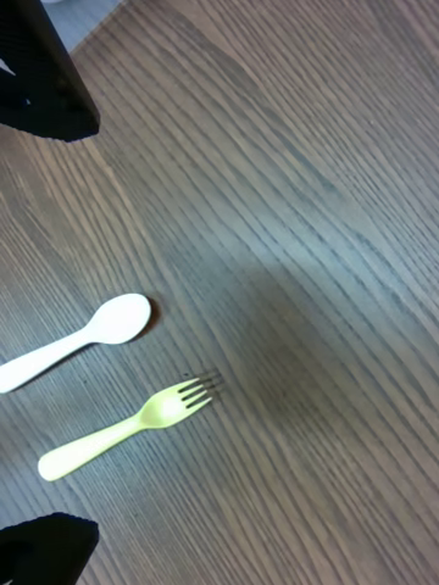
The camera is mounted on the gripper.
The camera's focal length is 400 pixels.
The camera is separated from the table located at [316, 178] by 10 inches.
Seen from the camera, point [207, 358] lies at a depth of 11 inches.
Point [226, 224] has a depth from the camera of 11 inches.
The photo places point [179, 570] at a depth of 11 inches.
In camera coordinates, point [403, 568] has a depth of 9 inches.
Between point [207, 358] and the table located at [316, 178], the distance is 6 inches.
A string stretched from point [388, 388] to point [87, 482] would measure 9 inches.
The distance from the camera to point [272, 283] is 11 inches.
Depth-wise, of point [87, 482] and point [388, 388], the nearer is point [388, 388].
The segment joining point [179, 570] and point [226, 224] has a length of 10 inches.
